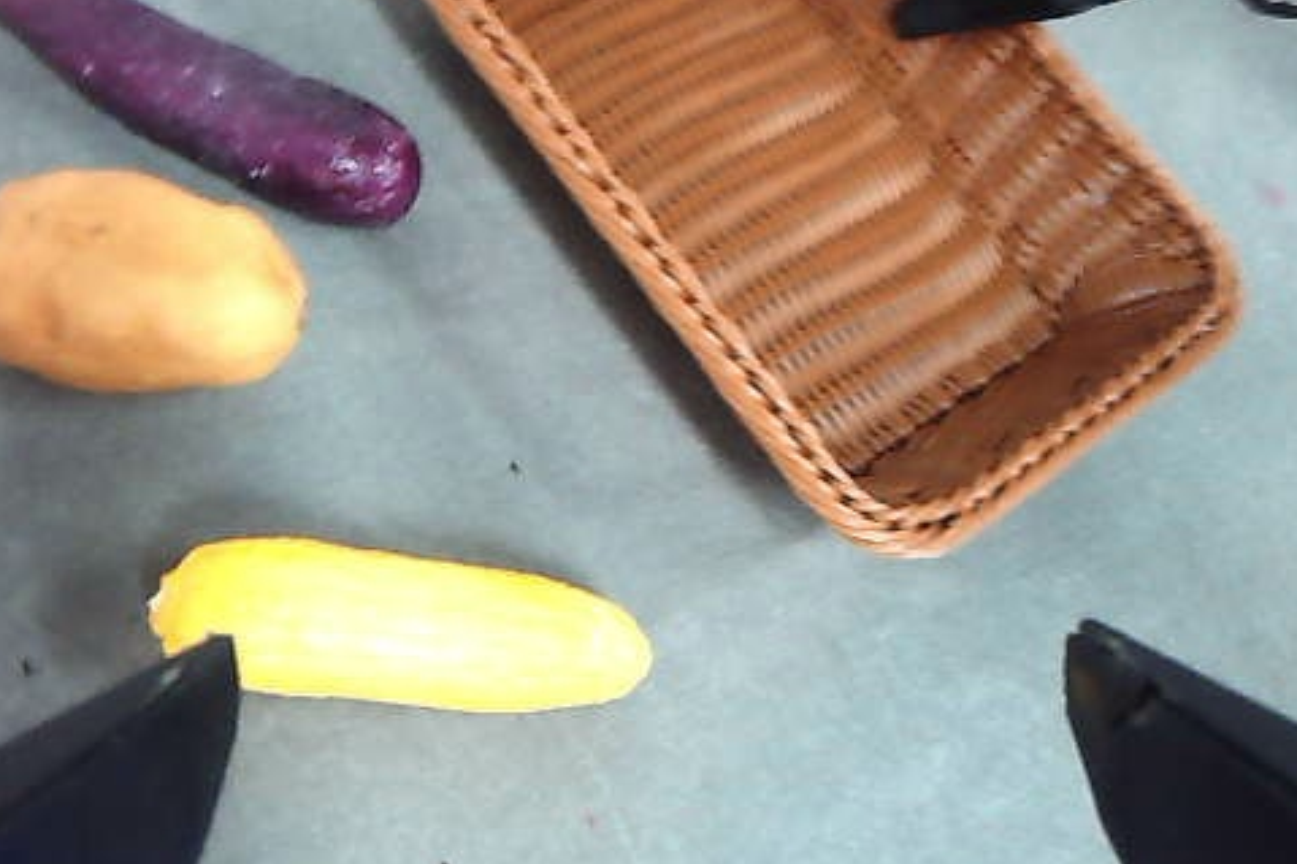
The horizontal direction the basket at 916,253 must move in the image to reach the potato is left.
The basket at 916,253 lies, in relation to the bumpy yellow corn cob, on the right side of it in the image.
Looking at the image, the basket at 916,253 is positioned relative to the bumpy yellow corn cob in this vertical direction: up.
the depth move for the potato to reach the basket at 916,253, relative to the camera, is farther
